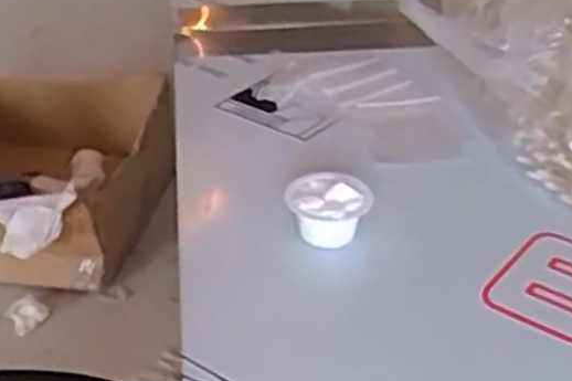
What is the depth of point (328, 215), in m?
0.550
